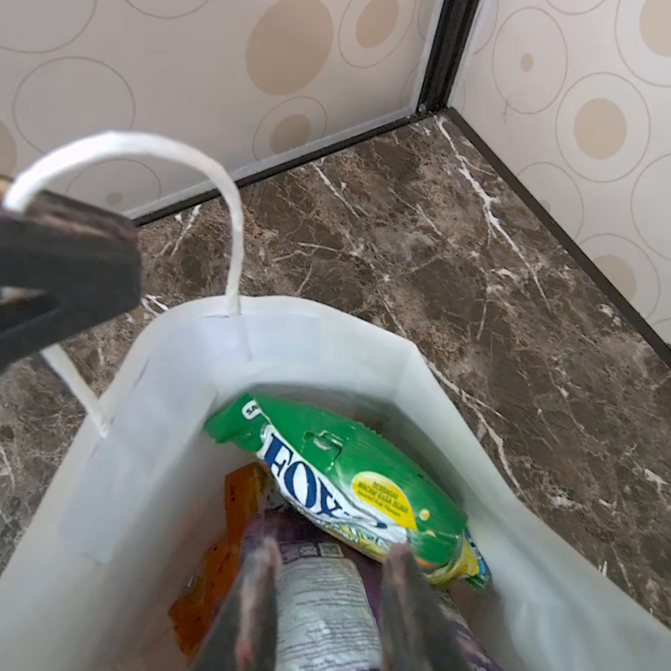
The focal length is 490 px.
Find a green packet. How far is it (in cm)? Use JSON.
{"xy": [351, 481], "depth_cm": 20.0}
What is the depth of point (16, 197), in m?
0.082
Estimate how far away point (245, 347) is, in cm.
20.5
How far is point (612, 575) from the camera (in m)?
0.388
